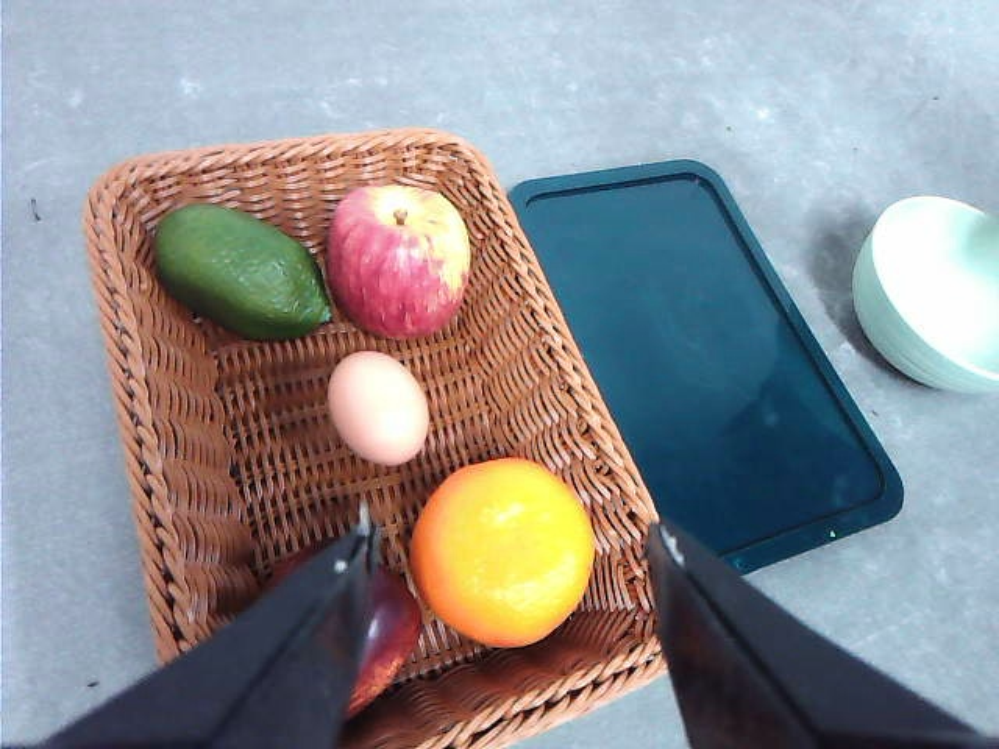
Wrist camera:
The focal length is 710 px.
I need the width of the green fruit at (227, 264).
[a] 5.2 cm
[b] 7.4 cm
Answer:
a
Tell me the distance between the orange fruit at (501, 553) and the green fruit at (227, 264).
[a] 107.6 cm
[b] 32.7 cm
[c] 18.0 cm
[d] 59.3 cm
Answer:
c
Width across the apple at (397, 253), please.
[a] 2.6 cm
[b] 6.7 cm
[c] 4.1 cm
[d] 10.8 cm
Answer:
b
